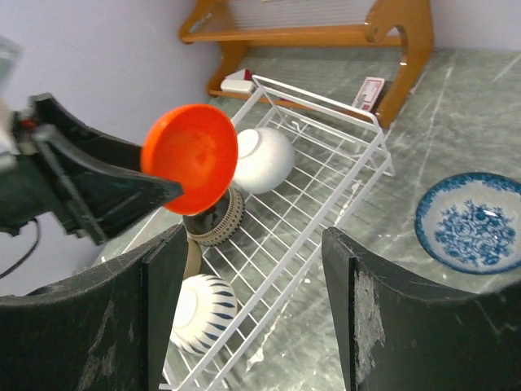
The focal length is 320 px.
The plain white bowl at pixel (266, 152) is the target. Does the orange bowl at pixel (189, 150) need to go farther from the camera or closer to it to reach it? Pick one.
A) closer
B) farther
B
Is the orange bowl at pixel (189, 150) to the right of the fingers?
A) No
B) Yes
A
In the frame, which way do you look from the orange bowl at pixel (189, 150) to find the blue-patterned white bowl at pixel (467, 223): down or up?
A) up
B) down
B
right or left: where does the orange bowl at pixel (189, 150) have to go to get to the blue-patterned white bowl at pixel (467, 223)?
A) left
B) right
B
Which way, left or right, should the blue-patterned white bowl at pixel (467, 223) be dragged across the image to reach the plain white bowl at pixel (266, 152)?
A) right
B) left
B
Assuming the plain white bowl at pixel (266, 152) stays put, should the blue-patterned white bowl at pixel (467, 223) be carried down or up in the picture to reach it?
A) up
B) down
A
